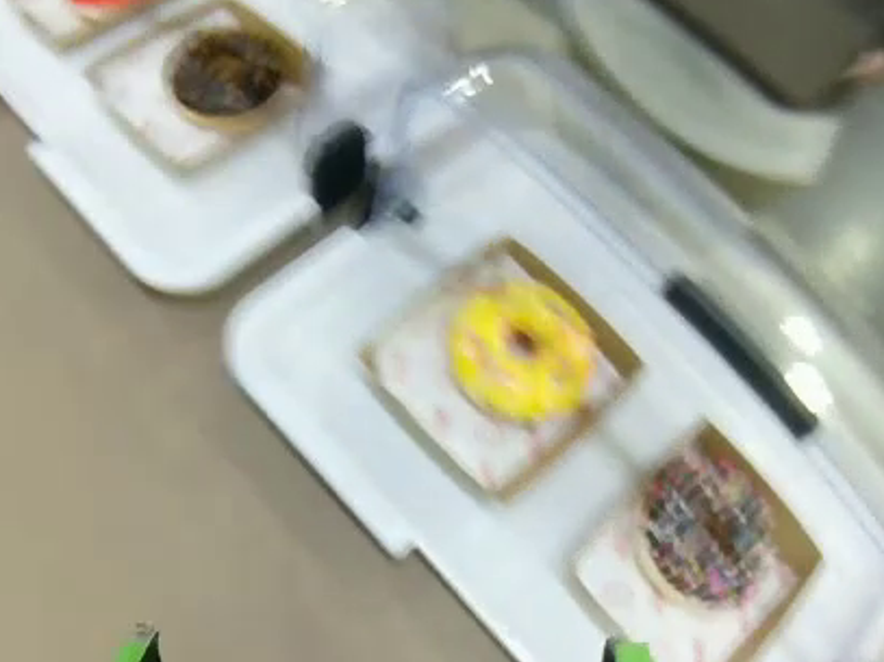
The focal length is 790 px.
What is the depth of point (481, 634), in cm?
46.0
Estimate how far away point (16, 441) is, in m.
0.487
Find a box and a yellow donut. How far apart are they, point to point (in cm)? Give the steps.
Box: at (498, 454), depth ≈ 49.1 cm
Yellow donut: at (518, 339), depth ≈ 48.8 cm
Gap across the image ≈ 7.4 cm
Depth gap = 49.1 − 48.8 = 0.3 cm
Straight-line distance = √(gap across the image² + depth gap²) = √(7.4² + 0.3²) = 7.4 cm
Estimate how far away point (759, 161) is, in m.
0.753
